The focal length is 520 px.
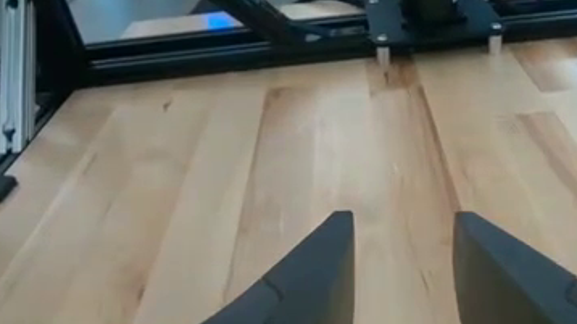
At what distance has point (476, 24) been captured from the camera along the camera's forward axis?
470mm

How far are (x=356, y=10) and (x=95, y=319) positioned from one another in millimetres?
427

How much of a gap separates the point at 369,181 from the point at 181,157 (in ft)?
0.489

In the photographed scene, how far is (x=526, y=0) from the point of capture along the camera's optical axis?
0.503m

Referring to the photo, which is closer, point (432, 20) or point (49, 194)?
point (49, 194)

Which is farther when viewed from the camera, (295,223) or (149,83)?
(149,83)

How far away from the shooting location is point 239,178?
0.374 meters

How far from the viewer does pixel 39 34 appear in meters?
0.505

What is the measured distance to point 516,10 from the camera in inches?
19.57

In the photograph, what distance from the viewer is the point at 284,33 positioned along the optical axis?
0.503 metres

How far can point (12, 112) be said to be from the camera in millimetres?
465

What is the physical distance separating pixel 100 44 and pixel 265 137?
25.5 centimetres

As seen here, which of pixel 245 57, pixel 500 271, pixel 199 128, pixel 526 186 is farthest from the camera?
pixel 245 57

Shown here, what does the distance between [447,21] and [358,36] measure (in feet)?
0.285

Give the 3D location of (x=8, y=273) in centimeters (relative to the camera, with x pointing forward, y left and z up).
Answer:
(33.5, 16.4, -6.6)

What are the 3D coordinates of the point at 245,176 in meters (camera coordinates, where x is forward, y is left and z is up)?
(0.375, 0.028, -0.010)

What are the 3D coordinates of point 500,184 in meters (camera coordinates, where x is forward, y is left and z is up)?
(0.319, -0.135, -0.015)

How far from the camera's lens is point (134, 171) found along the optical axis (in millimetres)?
403

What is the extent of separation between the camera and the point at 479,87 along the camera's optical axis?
1.378 ft

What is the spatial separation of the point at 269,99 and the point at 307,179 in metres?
0.126

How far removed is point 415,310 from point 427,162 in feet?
0.411

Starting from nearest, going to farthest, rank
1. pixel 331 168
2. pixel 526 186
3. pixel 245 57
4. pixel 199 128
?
pixel 526 186 < pixel 331 168 < pixel 199 128 < pixel 245 57

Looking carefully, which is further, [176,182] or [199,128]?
[199,128]
